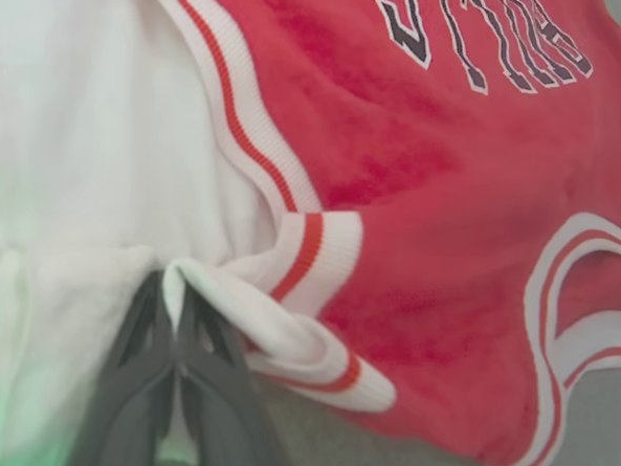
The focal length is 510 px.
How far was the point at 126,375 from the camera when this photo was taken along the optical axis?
69 millimetres

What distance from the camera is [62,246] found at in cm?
8.6

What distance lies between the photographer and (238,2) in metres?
0.13

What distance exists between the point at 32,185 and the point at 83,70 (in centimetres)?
2.9

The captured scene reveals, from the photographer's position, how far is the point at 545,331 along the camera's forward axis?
17.5 centimetres

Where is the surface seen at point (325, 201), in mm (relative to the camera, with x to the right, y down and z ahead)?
(3, -8, 128)

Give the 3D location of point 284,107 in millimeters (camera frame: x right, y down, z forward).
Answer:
(-7, -31, 129)

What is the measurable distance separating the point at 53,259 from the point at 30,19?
5.1cm

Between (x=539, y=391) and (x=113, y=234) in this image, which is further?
(x=539, y=391)

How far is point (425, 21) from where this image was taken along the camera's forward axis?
0.20 m

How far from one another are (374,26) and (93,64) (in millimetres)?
95

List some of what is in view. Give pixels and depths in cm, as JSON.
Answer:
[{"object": "garment", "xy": [405, 154], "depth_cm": 14.7}]

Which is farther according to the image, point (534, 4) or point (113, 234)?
point (534, 4)

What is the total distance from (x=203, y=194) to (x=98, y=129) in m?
0.03

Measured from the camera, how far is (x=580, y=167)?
0.22 metres

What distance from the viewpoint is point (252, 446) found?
0.07 metres

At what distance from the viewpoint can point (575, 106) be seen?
0.25 metres

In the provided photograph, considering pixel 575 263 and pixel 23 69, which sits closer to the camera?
pixel 23 69
